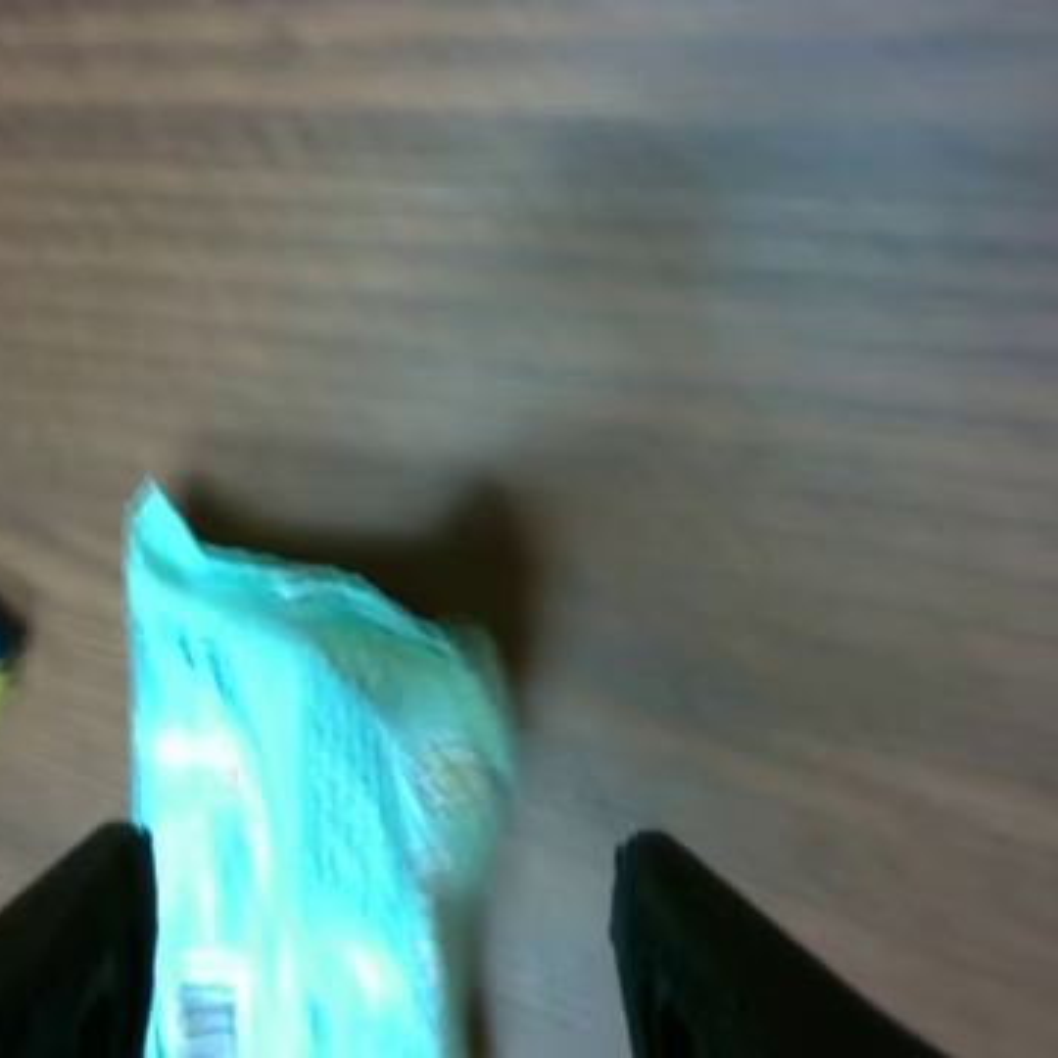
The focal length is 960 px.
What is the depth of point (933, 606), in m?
0.163
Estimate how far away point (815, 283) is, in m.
0.157
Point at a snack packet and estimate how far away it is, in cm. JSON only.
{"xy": [321, 703], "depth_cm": 15.6}
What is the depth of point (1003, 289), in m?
0.150
